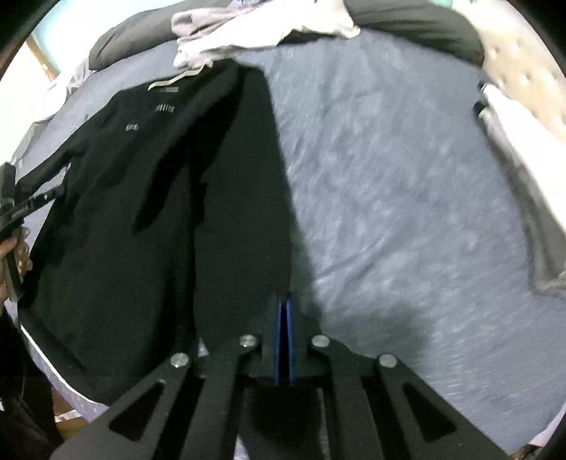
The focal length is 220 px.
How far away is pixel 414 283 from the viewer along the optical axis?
0.558ft

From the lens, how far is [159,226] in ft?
0.64

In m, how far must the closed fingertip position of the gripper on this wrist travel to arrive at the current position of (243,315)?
0.05

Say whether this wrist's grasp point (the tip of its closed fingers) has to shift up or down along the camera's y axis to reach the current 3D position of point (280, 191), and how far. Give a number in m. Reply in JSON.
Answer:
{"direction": "up", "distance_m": 0.084}

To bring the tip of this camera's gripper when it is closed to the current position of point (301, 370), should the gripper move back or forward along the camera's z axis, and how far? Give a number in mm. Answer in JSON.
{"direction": "back", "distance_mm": 57}

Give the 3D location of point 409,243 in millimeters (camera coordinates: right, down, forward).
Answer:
(122, 1, 186)

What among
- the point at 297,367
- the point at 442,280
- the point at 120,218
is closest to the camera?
the point at 297,367

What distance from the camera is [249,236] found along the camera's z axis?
0.19 metres

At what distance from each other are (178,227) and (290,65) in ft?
1.19

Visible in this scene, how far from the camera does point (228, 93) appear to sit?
257 mm

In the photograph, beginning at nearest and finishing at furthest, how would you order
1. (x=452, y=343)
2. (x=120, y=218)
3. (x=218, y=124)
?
(x=452, y=343) → (x=120, y=218) → (x=218, y=124)

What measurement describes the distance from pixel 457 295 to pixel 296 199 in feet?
0.61

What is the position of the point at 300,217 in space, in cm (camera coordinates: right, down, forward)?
(1.6, -2.3, 20.7)

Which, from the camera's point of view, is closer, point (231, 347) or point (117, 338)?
point (231, 347)

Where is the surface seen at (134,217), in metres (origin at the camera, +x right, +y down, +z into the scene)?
(-0.160, -0.027, 0.193)

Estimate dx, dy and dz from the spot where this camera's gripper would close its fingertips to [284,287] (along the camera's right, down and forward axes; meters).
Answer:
(0.000, -0.001, 0.038)

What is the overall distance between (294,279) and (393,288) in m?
0.09

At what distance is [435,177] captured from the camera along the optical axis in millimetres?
203

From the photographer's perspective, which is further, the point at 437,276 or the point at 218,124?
the point at 218,124

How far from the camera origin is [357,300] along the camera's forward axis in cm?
17.1

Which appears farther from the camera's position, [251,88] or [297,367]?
[251,88]

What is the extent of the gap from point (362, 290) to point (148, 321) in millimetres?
189

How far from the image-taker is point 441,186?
197mm

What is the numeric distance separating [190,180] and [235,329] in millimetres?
160

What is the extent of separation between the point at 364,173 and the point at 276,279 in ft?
0.49

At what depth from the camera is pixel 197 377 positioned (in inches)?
2.54

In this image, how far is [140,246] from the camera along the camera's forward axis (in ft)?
0.60
